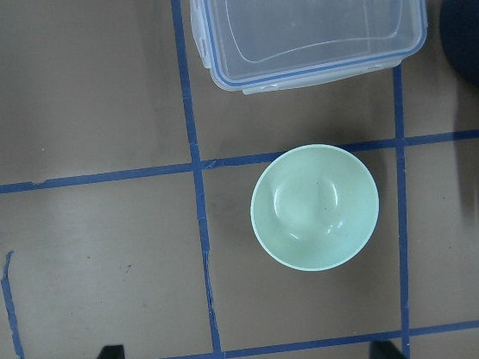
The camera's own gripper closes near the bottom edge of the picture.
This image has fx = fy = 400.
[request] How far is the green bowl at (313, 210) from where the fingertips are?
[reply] 13.2 inches
